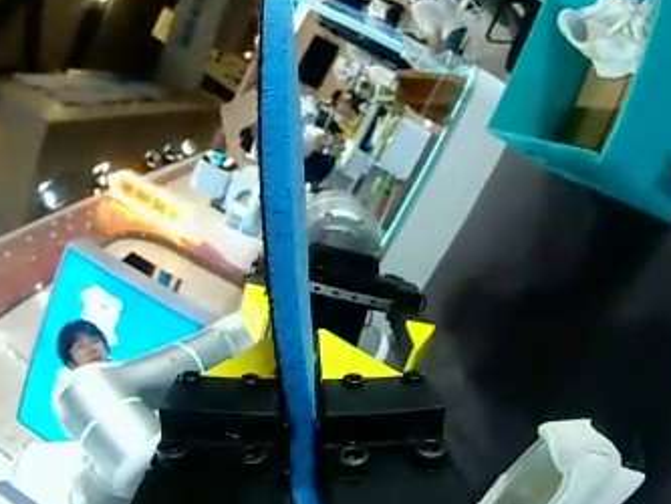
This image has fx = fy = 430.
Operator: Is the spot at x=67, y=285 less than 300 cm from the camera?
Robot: Yes.
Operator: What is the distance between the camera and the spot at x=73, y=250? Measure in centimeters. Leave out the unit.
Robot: 146.1
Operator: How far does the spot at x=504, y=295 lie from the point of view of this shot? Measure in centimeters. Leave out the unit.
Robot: 67.2
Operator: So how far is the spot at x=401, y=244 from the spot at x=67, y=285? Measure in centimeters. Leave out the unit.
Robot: 132.2
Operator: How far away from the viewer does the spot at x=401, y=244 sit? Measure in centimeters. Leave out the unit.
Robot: 146.2
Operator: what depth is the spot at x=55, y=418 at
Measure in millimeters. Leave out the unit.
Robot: 1590
